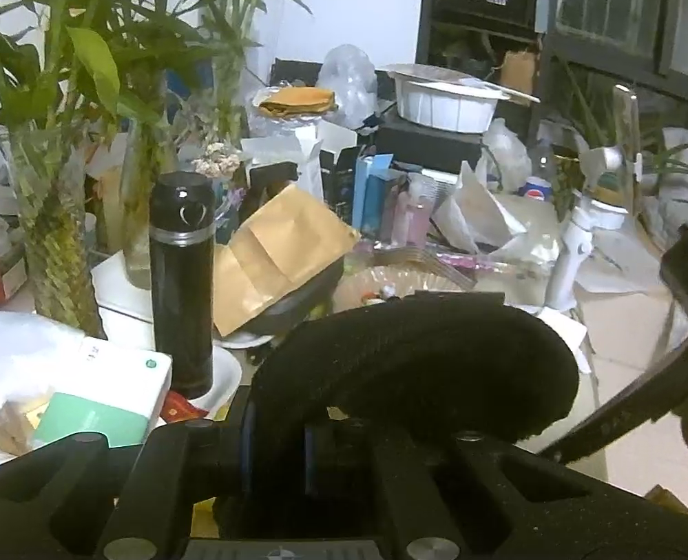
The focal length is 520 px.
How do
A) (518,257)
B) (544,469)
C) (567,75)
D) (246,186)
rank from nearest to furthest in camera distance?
(544,469) → (246,186) → (518,257) → (567,75)

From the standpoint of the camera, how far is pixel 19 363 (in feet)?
1.35

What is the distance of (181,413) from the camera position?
50.3cm

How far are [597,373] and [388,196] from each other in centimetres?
96.7

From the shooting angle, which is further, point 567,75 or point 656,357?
point 567,75

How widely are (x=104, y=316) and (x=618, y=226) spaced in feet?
5.61

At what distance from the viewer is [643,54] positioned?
73.45 inches

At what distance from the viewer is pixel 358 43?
144.5 centimetres

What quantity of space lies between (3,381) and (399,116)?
2.973 feet

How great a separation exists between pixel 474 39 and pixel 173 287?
4.433 feet

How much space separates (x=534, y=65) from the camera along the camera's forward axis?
134.6 cm

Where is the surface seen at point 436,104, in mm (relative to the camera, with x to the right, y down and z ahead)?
(188, -344, 961)

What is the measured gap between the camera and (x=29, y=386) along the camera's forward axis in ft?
1.31

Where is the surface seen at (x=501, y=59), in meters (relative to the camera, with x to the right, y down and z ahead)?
(0.505, -0.674, 1.433)

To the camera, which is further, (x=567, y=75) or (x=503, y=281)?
(x=567, y=75)

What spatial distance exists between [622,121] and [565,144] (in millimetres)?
1245

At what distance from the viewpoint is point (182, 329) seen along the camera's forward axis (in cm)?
49.7

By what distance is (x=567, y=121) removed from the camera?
5.500 ft

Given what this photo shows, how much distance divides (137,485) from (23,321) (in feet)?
1.61

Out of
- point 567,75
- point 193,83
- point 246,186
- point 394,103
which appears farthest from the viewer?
point 567,75

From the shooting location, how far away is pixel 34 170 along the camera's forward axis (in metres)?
0.41

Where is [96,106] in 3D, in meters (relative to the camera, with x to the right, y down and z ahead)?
(-0.235, -0.170, 0.432)

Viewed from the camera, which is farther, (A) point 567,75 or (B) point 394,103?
(A) point 567,75
